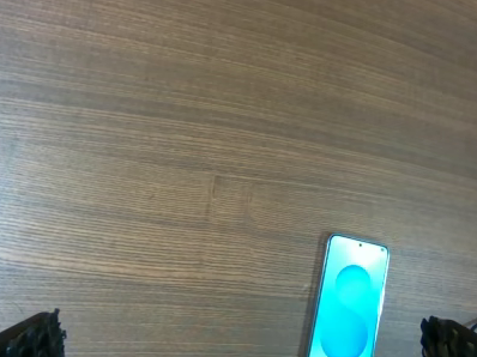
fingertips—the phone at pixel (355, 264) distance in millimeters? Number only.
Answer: 313
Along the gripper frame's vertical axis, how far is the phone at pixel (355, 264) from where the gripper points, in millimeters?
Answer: down by 157
